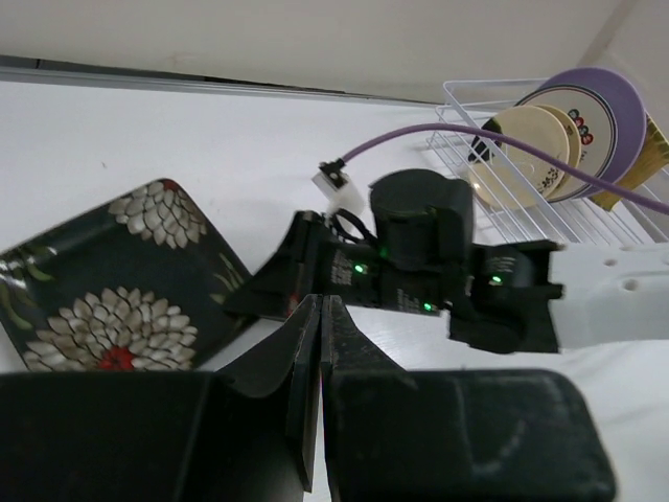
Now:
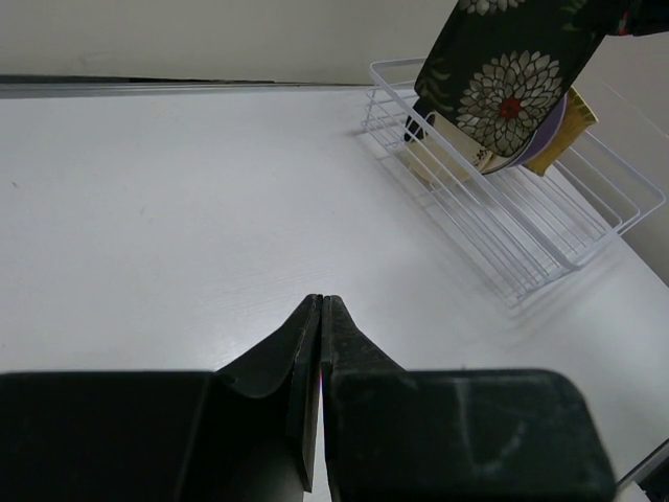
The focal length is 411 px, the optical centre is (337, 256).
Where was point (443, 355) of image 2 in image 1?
hidden
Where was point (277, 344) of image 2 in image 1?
on the gripper
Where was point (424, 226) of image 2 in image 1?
hidden
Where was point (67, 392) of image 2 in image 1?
on the gripper
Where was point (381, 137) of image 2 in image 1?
[445, 155]
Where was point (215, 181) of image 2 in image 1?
[281, 181]
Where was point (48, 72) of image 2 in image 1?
[143, 67]
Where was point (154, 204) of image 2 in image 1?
[223, 196]
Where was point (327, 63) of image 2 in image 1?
[399, 78]
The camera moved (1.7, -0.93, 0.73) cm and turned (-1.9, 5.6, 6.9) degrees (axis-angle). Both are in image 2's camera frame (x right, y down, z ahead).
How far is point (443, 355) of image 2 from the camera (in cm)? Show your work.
Same point in image 1: hidden, so can't triangulate
Depth by eye ≈ 47.3 cm
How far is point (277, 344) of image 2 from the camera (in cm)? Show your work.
Same point in image 1: it moves with the camera, so can't triangulate
Depth by eye ≈ 9.5 cm
